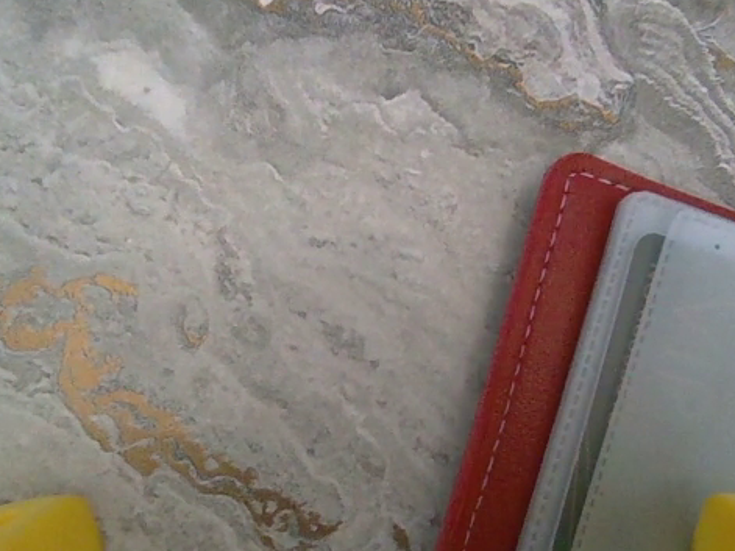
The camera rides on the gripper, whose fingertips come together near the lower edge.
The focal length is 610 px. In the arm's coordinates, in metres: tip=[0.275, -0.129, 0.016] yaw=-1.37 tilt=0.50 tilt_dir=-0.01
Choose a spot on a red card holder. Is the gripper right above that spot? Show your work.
Red card holder: pixel (584, 188)
Spot straight below the gripper: (386, 518)
Error right in the picture ≈ 0.031 m
Error up in the picture ≈ 0.053 m
Picture right, in the arm's axes = (cos(yaw), sin(yaw)) = (cos(-1.37), sin(-1.37)) = (0.199, -0.980)
Picture up, in the arm's axes = (-sin(yaw), cos(yaw)) = (0.980, 0.199)
Move = error right × picture right + error up × picture up = 0.031 × (0.199, -0.980) + 0.053 × (0.980, 0.199) = (0.058, -0.020) m
Target = tip + move = (0.275, -0.129) + (0.058, -0.020) = (0.333, -0.149) m
Distance to move = √(0.058² + (-0.020)²) = 0.061 m
Lined up (within 0.02 m)? 0.061 ≥ 0.02, so no
